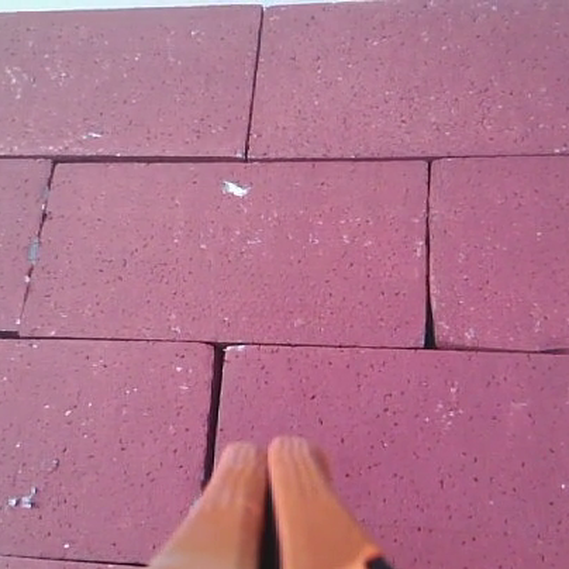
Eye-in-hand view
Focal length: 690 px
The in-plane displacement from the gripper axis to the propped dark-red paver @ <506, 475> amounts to 11.9 centimetres right and 12.8 centimetres down.
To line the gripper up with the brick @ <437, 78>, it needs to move 10.6 centimetres right.
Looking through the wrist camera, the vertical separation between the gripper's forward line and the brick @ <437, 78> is 5.5 centimetres up.
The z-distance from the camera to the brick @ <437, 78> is 43.3 centimetres.
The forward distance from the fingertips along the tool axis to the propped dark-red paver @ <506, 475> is 19.4 centimetres.
